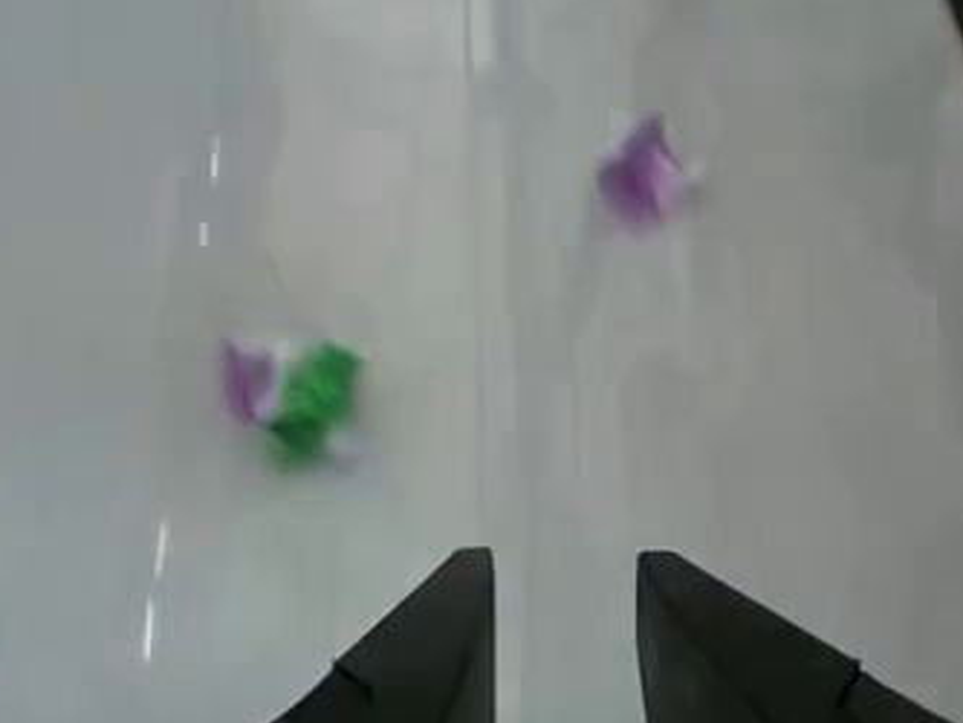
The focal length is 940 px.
Q1. how wide the tiny purple trinket at pixel (643, 177) is? Give it in centimetres. Leave out the unit.
A1. 2.9

Q2. Estimate how far from the lens the tiny purple trinket at pixel (643, 177) is. Give it in centimetres. Leave out the unit.
A2. 31.1

